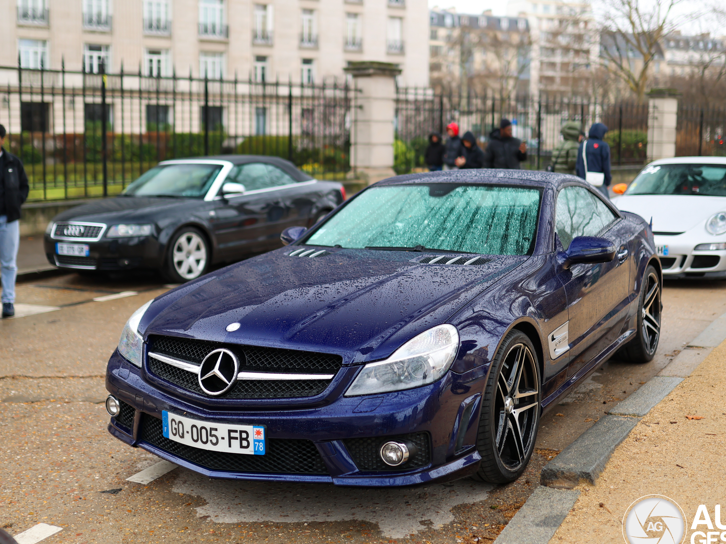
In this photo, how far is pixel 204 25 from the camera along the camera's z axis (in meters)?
50.8

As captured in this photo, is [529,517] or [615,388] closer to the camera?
[529,517]

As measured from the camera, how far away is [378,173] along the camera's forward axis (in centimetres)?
1945

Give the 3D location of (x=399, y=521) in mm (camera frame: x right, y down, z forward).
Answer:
(156, 1058, 3595)

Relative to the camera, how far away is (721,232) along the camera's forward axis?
30.5 feet

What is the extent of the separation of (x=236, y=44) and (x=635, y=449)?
51.1 metres

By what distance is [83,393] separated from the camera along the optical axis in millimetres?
5504

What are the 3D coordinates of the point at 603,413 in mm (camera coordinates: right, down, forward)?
(1402, 826, 4980)

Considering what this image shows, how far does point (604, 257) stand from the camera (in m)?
4.55

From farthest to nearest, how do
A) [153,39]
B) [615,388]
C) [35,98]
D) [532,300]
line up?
[153,39], [35,98], [615,388], [532,300]

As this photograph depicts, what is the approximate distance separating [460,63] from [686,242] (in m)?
72.7

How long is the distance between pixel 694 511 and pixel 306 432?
5.36 ft

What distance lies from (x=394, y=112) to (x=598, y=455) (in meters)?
16.6

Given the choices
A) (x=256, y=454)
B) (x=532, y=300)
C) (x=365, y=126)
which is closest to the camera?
(x=256, y=454)

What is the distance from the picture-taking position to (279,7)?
54.0 metres

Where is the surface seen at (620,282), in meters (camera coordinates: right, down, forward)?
(1.64, 0.07, 5.44)

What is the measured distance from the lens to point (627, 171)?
25.2 m

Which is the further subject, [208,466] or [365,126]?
[365,126]

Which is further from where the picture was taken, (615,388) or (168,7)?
(168,7)

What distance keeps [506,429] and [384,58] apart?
193 ft

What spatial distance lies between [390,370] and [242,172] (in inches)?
310

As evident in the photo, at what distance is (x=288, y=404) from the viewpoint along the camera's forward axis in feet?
11.0

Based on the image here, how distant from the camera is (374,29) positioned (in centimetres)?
5919
